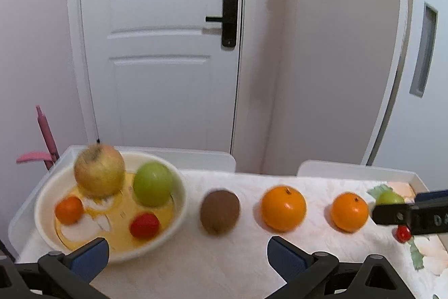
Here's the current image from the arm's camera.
> Which way, left or right, should you tell someone standing behind the camera and facing the same way to turn so the green apple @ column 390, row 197 is straight ahead?
A) left
B) right
B
> Is it false that the white plate @ column 57, row 186 sits right of the photo's centre?
A) yes
B) no
A
> To check whether a tray fits between them, you run a ruler from the green apple toward the small red fruit @ column 145, row 225. Which way in the picture does it point, right or left?
A) left
B) right
A
> If I tell someone standing where the camera is to look right of the small red fruit @ column 145, row 225 to find the tangerine @ column 282, row 203, is that correct advice?
A) no
B) yes
B
